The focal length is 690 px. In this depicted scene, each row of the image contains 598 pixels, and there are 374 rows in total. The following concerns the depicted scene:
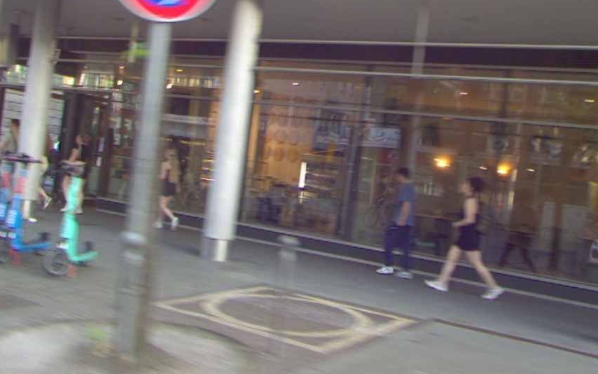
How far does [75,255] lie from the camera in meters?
8.14

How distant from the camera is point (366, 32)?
11553mm

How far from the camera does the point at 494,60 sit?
11.1 meters

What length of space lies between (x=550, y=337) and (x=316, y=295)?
2.74 metres

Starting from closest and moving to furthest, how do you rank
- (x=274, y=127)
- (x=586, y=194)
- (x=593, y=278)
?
(x=593, y=278), (x=586, y=194), (x=274, y=127)

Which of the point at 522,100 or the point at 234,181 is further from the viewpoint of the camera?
the point at 522,100

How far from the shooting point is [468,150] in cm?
1633

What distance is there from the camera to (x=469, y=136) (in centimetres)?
1636

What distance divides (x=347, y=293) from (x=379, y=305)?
0.61 metres

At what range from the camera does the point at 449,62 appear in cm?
1153

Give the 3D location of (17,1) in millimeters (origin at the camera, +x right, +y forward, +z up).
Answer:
(-5181, 13187, 3320)

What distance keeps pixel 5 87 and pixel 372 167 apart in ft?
32.8

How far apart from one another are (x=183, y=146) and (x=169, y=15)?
18715mm

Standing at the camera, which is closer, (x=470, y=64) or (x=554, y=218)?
(x=470, y=64)

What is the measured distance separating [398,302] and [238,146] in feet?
10.5

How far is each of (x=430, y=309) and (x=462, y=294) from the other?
1974mm

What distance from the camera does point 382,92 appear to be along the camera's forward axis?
13419 mm

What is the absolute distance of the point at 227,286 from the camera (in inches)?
330

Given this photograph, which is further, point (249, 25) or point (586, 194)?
point (586, 194)

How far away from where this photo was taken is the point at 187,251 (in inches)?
418

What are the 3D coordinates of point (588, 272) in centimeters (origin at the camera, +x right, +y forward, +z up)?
(526, 1220, -150)

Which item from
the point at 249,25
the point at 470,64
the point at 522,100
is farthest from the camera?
the point at 522,100

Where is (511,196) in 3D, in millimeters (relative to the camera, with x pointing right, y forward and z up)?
(4936, 15730, -211)
